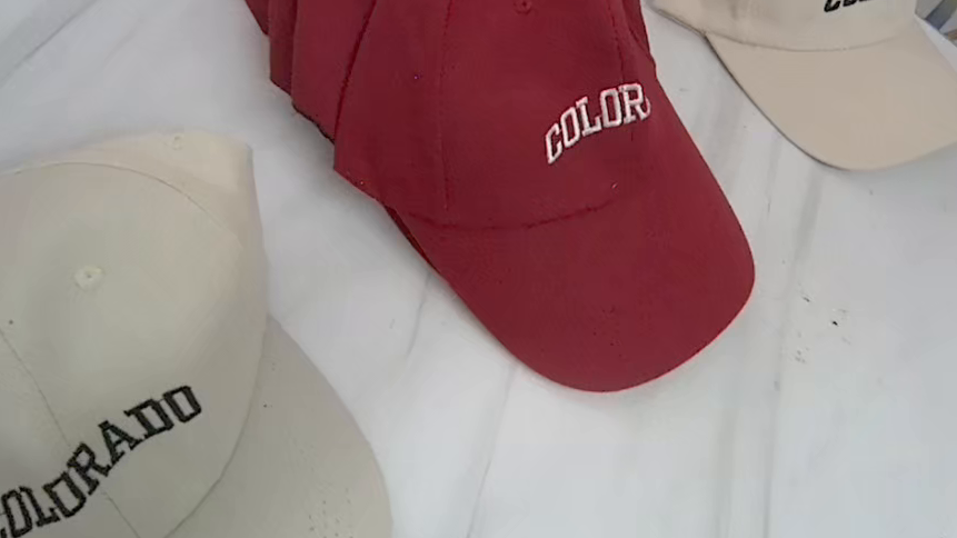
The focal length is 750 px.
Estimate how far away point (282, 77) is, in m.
0.370
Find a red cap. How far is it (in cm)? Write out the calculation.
Location: (511, 135)
Endpoints: (360, 186), (652, 62)
Span in the image = sqrt((652 - 360)**2 + (186 - 62)**2) = 317 px
Actual span ~ 14.1 cm
Distance = focal length * actual span / span in the image = 750 * 14.1 / 317 = 33.4 cm
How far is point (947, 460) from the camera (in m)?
0.368
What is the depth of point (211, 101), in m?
0.389
